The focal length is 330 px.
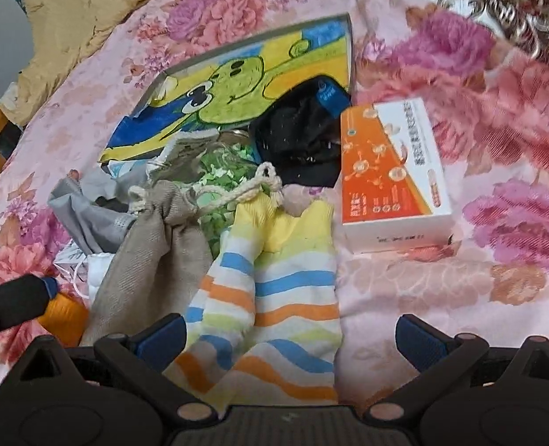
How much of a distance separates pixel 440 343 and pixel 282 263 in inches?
5.99

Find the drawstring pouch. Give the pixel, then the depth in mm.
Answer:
(145, 258), 184 mm

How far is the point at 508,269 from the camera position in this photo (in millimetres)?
164

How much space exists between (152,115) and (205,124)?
0.147 metres

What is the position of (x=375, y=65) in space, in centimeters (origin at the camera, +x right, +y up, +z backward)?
(12.1, 19.4, -35.5)

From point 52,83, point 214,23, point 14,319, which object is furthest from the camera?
point 52,83

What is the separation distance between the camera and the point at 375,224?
214 mm

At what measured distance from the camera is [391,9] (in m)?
0.383

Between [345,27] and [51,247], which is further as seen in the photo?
[345,27]

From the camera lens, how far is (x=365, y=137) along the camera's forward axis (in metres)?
0.254

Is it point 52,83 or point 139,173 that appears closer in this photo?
point 139,173

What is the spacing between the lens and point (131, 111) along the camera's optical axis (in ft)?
1.689

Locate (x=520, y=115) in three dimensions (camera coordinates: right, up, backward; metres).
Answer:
(0.209, 0.096, -0.213)

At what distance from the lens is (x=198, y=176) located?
1.004ft

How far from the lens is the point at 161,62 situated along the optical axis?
0.583 meters

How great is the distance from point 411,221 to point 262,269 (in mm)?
113

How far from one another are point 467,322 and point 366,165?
0.440 feet

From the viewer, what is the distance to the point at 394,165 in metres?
0.228

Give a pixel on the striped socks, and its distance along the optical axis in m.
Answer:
(274,297), 0.227 m
